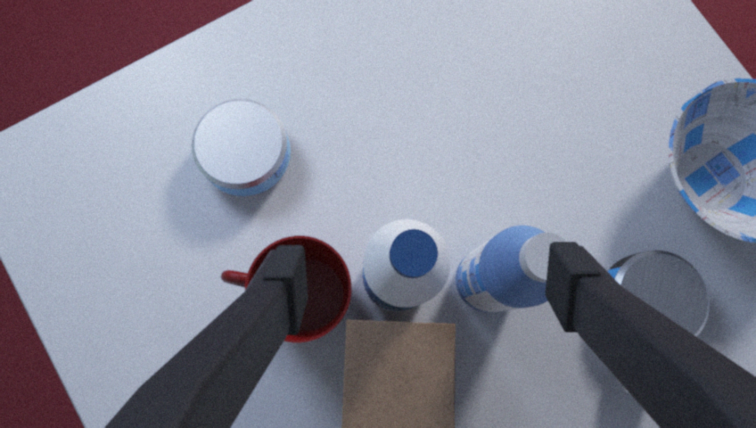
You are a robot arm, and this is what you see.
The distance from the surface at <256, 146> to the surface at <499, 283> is 246 mm.
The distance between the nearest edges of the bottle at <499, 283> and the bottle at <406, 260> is 23 mm.
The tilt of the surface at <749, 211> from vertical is 34 degrees.
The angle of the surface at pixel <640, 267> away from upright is 90 degrees.
